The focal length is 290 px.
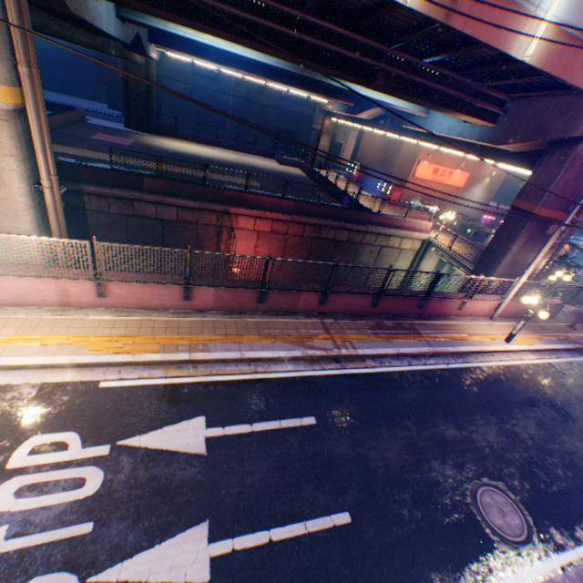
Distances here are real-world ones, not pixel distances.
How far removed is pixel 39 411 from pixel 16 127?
6791mm

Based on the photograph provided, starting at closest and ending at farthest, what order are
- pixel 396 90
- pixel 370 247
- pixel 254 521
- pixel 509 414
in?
pixel 254 521 → pixel 509 414 → pixel 396 90 → pixel 370 247

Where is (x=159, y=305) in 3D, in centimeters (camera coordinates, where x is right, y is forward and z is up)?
(-411, 911, -44)

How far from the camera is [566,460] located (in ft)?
27.0

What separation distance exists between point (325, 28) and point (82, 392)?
13.8m

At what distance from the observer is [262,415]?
7.18 m

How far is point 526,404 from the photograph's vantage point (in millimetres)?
9820

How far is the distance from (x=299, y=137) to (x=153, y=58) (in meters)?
28.5

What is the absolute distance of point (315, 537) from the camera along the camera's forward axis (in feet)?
17.6

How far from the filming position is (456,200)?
108ft

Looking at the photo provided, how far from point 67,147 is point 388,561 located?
28499 millimetres

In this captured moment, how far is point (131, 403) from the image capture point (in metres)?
6.68

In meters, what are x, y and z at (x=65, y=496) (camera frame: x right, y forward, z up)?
(-3.89, 5.01, -3.53)

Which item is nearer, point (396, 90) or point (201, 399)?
point (201, 399)

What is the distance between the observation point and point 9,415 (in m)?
5.86

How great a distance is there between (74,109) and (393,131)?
31.2 meters

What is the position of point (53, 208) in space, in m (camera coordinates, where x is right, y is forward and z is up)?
(-7.00, 8.57, 2.45)

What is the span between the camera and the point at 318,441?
696cm

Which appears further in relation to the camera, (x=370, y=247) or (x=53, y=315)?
(x=370, y=247)

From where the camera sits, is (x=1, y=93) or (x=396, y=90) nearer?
(x=1, y=93)

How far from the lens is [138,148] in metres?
26.0

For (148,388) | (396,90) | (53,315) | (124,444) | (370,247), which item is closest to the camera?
(124,444)

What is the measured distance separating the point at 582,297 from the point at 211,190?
84.0 ft
